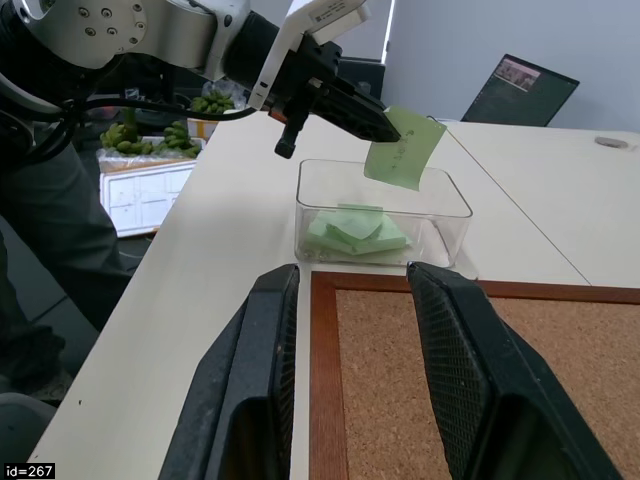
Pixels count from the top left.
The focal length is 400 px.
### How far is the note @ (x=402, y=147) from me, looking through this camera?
The depth is 0.310 m.

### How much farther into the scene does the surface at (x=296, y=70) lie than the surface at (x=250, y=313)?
It's 0.179 m deeper.

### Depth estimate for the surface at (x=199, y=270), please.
0.314 m from the camera.

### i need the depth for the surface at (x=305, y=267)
Looks like 0.320 m.

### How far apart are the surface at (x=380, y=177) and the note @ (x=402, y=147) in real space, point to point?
About 0.032 m.

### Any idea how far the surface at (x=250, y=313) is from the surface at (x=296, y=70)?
They're about 0.217 m apart.

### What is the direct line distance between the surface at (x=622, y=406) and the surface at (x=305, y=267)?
Looks like 0.219 m.

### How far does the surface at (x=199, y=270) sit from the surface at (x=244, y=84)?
The distance is about 0.146 m.

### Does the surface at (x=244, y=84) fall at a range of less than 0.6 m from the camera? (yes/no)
yes

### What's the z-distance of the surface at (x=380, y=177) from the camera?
Around 0.331 m.

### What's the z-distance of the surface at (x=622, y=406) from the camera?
Looks like 0.219 m.

